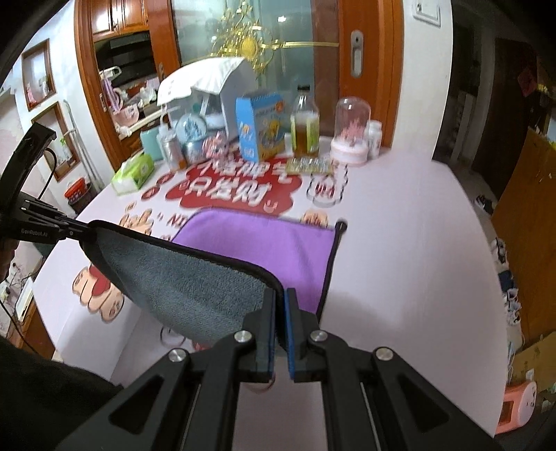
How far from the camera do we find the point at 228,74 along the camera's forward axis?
455mm

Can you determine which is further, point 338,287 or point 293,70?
point 293,70

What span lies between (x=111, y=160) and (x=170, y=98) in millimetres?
1026

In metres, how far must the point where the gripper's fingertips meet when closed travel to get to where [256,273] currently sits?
0.021

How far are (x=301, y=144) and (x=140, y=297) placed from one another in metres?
0.489

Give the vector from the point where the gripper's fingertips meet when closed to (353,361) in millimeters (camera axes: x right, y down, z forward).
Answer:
(24, 5, -69)

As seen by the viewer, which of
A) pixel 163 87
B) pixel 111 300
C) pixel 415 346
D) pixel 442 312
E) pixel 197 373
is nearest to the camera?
pixel 197 373

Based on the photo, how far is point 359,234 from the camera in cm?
35.1

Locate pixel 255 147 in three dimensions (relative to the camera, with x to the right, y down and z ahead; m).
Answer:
(-0.058, -0.231, 0.499)

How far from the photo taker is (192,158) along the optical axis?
0.548m

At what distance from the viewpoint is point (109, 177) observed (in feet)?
4.048

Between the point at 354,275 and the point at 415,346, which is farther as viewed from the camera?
the point at 354,275

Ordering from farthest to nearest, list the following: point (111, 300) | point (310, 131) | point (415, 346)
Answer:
1. point (310, 131)
2. point (111, 300)
3. point (415, 346)

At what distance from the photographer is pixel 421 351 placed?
20.8cm

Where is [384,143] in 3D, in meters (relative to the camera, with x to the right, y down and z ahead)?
(0.351, -0.315, 0.591)

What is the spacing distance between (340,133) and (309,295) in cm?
43.0

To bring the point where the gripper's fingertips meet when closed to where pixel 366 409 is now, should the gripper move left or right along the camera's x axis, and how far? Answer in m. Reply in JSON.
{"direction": "right", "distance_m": 0.023}

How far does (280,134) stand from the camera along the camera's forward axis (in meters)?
0.546

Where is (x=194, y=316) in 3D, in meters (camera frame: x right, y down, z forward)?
(-0.069, 0.064, 0.156)

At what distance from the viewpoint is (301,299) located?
0.912 ft

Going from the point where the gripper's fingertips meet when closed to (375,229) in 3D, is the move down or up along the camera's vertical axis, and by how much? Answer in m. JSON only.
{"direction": "up", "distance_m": 0.054}

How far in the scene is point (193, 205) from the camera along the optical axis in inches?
17.33

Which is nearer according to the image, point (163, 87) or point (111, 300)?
point (111, 300)

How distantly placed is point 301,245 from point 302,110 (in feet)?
1.113

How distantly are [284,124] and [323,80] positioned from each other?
23.6 centimetres

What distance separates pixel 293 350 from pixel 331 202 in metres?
0.374

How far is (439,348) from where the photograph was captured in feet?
0.669
